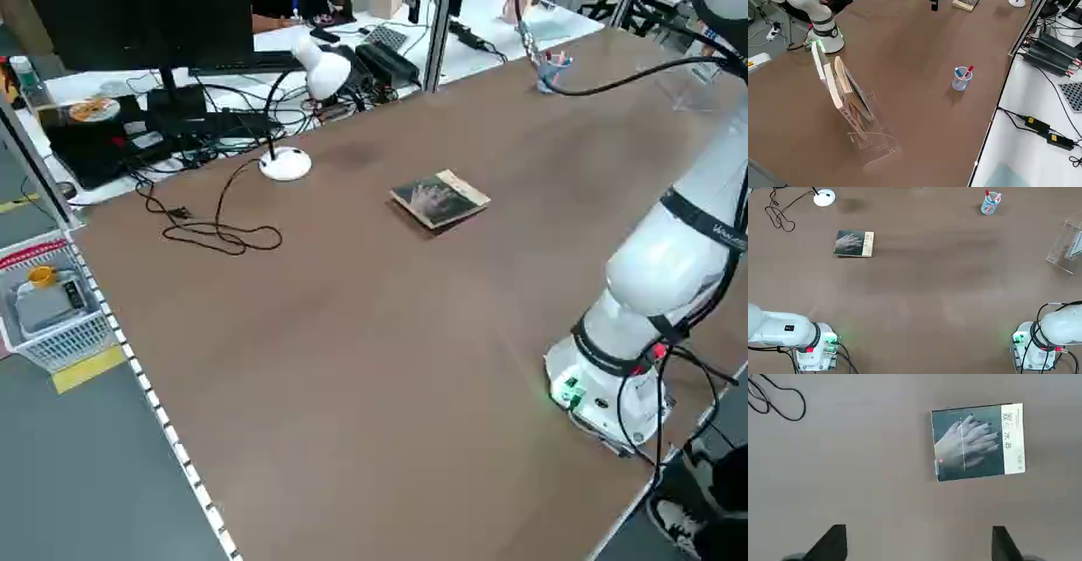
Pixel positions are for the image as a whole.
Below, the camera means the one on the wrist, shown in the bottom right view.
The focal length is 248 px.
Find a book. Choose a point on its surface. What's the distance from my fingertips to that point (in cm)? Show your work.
Where the fingertips would meet: pixel (921, 529), depth ≈ 15.6 cm
Book: pixel (977, 443), depth ≈ 57.5 cm
Forward = object depth − fingertip depth = 57.5 − 15.6 = 41.9 cm
Right of the fingertips ≈ 10.8 cm
Down from the fingertips ≈ -6.4 cm
Distance = √(forward² + right² + down²) = √(41.9² + 10.8² + (-6.4)²) = 43.7 cm
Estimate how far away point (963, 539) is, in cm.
64.2
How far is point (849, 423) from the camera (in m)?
0.59
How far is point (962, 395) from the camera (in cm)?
57.8
